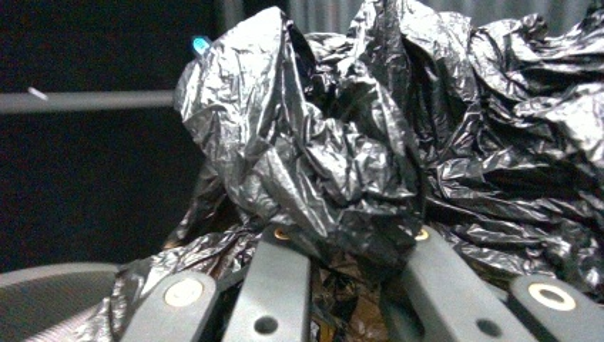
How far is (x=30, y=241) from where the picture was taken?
1014 mm

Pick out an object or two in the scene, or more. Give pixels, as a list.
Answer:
- bag [342, 164]

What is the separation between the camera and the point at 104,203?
1.17 meters

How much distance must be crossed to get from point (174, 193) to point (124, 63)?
0.56 meters

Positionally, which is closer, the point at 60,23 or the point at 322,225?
the point at 322,225

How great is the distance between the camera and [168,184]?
135.7 centimetres

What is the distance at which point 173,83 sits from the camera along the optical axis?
1.31 metres

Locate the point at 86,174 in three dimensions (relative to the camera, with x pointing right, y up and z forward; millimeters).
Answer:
(-770, -14, 1100)

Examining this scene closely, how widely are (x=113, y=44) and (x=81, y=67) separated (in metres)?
0.14

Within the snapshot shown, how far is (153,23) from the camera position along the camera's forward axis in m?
1.21

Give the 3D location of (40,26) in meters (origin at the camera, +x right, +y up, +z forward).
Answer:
(-0.812, 0.450, 0.959)

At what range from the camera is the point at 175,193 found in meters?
1.39

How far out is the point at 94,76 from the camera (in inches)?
42.91

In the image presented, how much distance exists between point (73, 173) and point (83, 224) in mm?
196

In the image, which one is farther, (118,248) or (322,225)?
(118,248)

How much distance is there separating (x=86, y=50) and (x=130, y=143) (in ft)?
1.14

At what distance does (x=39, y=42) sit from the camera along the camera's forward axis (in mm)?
963

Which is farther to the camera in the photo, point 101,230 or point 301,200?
point 101,230
